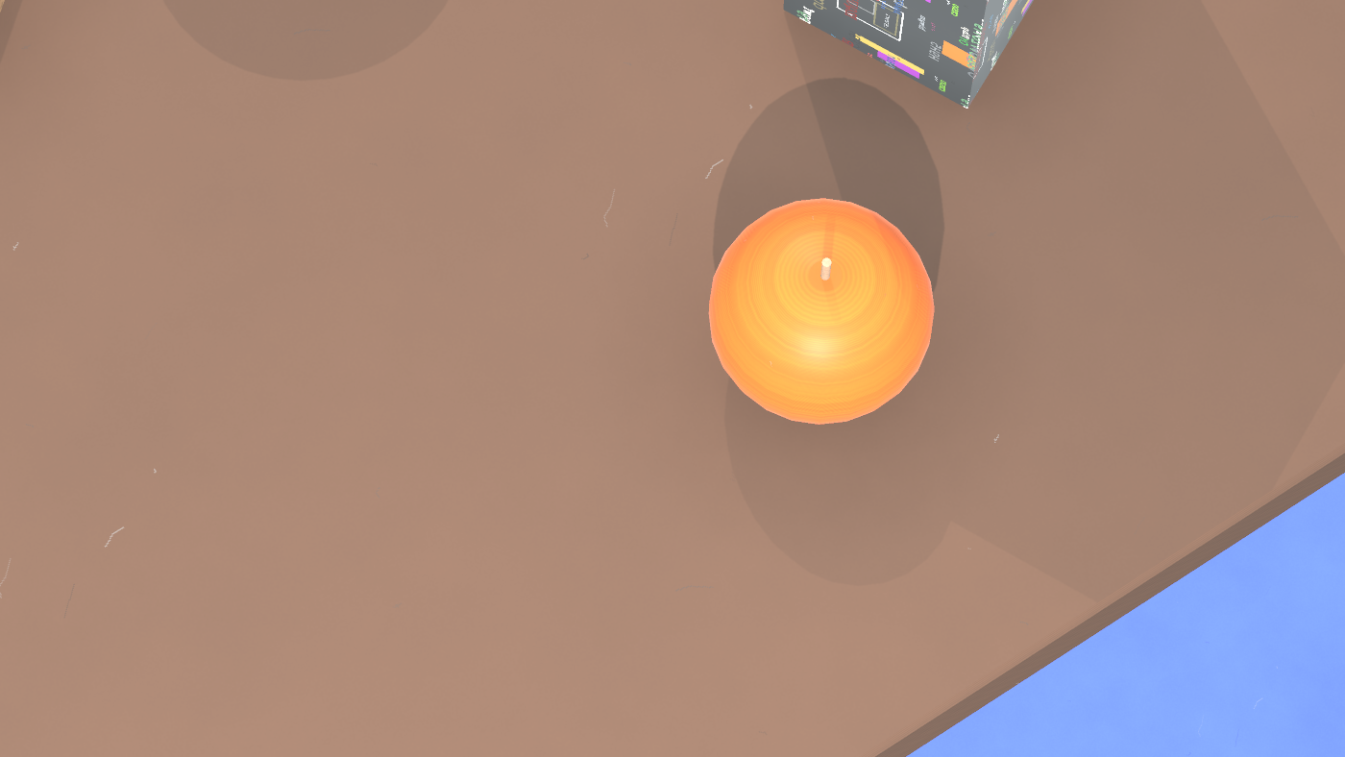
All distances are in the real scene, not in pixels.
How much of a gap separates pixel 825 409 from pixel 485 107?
0.465 ft

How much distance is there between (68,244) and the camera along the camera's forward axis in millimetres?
1268

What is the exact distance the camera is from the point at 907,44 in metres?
1.265

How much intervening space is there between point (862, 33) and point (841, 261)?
95mm

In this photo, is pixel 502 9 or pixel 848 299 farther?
pixel 502 9

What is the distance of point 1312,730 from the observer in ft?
6.989

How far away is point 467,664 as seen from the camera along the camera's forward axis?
1.229 m

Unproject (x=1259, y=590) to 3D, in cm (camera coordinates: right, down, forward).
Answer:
(27.8, 10.0, 215.2)

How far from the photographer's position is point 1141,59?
1.288m

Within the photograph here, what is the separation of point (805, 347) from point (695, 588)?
0.078 meters

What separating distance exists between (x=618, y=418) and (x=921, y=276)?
96 mm

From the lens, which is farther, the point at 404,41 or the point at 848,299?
the point at 404,41

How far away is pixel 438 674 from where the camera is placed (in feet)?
4.029

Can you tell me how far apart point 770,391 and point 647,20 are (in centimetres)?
13.3

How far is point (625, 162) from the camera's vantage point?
1.277 meters

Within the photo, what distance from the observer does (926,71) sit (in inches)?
50.16

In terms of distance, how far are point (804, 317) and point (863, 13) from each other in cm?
10.5

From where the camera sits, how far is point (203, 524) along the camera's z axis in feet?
4.073

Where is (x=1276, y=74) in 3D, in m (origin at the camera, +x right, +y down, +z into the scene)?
(0.171, -0.086, 1.287)

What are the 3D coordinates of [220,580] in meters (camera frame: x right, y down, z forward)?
(-0.123, 0.055, 1.236)
